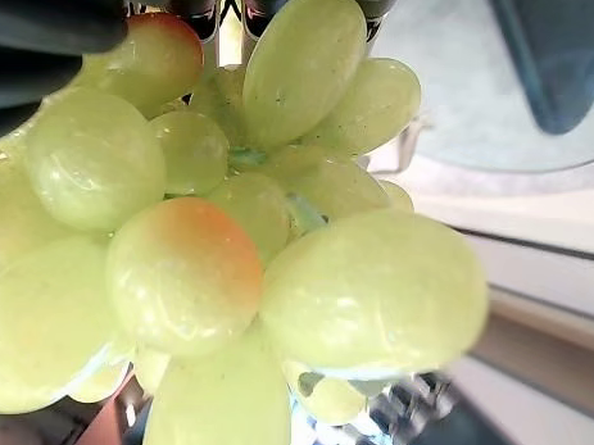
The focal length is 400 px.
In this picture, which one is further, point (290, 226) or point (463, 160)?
point (463, 160)

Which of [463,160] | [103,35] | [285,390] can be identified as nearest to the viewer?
[103,35]

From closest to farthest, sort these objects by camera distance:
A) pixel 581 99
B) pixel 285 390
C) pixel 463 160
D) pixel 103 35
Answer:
pixel 103 35 < pixel 285 390 < pixel 581 99 < pixel 463 160

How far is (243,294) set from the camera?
6.6cm

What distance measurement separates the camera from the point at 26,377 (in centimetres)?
6.3

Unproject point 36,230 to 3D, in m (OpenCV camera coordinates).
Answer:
(-0.051, 0.002, 0.073)

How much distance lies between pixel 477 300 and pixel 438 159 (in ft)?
2.88

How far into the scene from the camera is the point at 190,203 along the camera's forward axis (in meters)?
0.07

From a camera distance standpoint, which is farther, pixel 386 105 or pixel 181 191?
pixel 386 105

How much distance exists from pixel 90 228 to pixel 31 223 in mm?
14

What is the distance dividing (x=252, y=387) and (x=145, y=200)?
0.126ft

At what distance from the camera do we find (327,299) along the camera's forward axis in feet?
0.22

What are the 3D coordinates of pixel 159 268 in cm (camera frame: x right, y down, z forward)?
(-2.2, 0.7, 6.2)

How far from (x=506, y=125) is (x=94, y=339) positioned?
0.79 meters

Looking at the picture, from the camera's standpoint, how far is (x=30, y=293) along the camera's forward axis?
0.07m

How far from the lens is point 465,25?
0.61 m

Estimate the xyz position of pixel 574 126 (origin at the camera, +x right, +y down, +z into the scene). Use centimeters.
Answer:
(40.5, -14.3, 67.2)

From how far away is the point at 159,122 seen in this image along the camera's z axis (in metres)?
0.09

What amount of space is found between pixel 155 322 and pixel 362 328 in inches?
1.26

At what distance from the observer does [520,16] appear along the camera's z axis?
22.09 inches

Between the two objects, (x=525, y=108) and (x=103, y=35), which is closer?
(x=103, y=35)

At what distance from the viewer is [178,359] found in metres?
0.07
